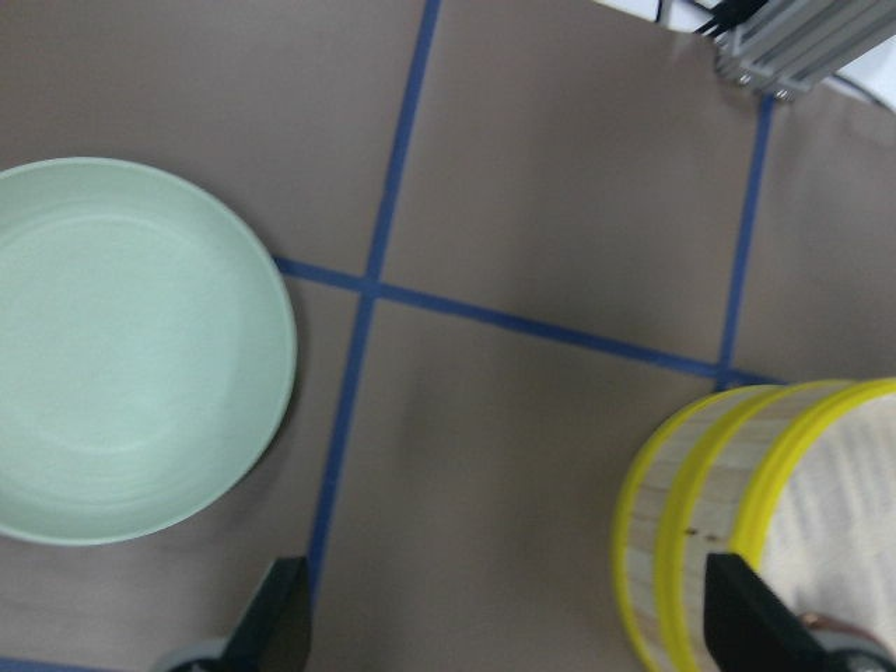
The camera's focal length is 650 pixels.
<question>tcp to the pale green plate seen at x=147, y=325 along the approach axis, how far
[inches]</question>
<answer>About 8.1 in along the axis.</answer>
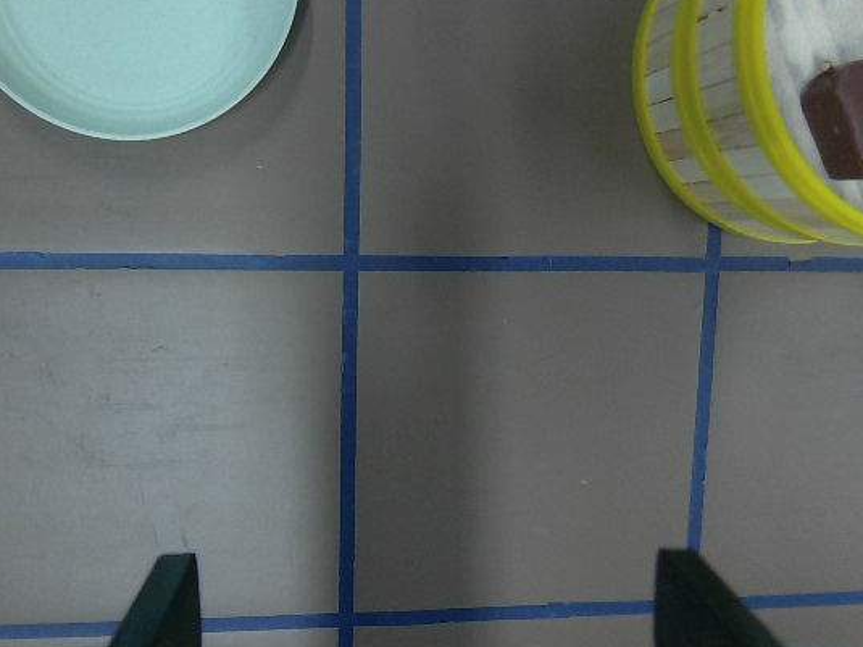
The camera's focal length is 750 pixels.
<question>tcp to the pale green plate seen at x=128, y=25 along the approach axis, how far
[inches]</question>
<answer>About 12.0 in along the axis.</answer>
